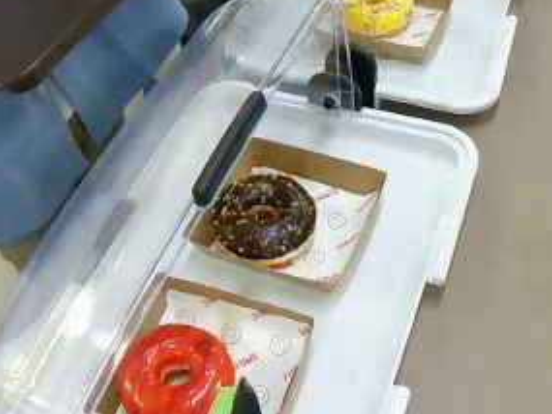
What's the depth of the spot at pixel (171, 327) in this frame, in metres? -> 0.553 m
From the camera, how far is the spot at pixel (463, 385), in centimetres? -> 52.9 cm
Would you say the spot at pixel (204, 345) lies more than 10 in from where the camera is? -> yep
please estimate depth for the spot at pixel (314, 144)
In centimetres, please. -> 68.6 cm
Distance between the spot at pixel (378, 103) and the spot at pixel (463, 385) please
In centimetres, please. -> 31.7 cm
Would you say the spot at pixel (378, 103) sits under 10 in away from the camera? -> nope
